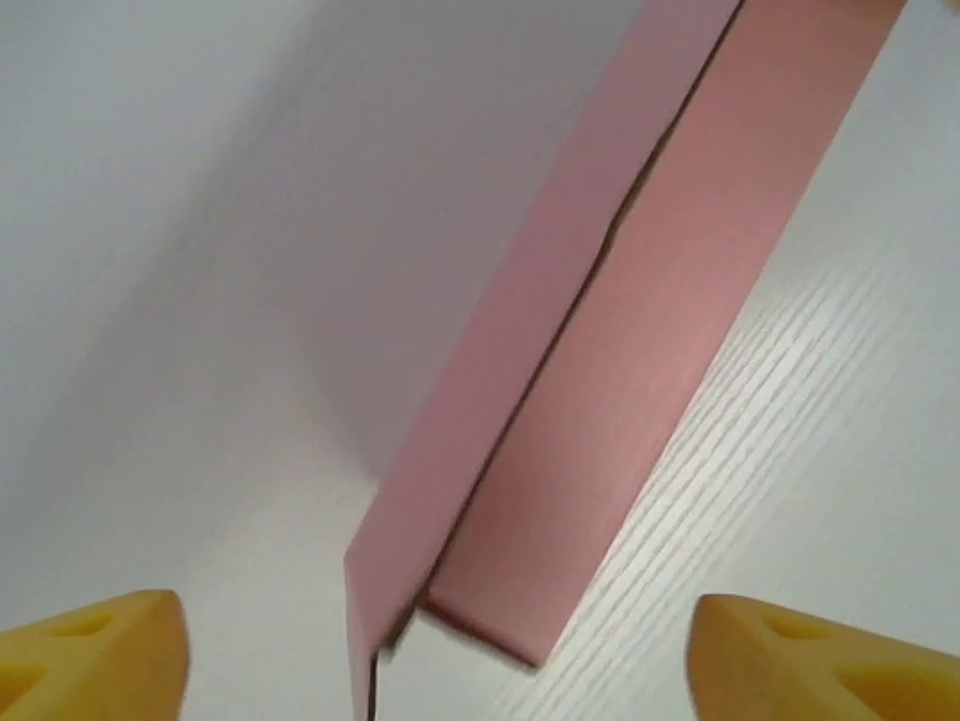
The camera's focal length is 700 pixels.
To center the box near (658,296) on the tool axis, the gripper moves 37 mm to the right and 28 mm up.
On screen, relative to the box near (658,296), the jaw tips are lower.
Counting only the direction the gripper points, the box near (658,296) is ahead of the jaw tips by 50 mm.
